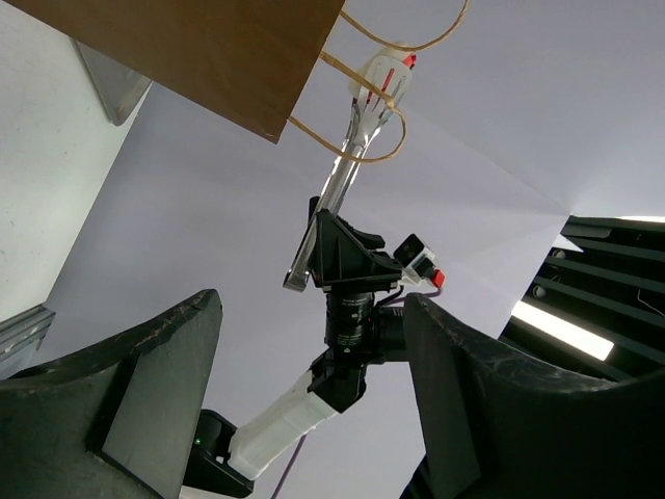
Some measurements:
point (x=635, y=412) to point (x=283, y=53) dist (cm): 25.0
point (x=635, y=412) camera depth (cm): 4.4
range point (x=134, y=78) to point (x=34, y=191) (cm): 24.6
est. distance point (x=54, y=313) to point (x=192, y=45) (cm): 78.9
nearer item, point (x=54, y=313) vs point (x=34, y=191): point (x=34, y=191)
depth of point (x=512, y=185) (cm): 94.8
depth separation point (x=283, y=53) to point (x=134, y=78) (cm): 42.1
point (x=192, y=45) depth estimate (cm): 27.3
